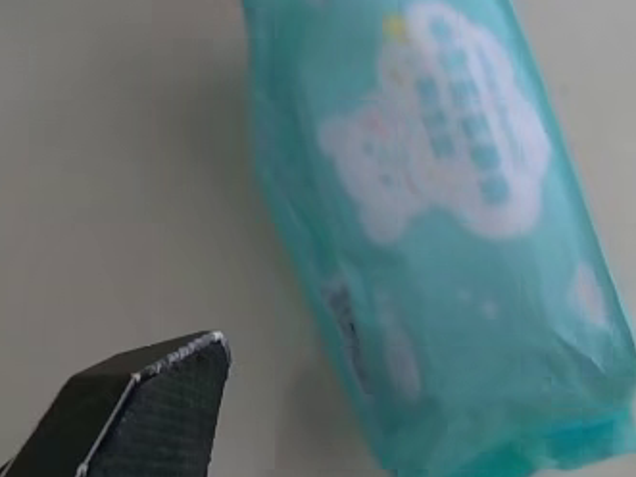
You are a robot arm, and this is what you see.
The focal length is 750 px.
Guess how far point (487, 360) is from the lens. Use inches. 4 inches
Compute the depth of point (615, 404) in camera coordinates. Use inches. 4 inches
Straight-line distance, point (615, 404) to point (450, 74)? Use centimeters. 6 centimeters
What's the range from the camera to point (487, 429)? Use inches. 4 inches
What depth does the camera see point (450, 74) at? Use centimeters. 12 centimeters
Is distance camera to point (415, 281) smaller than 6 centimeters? no
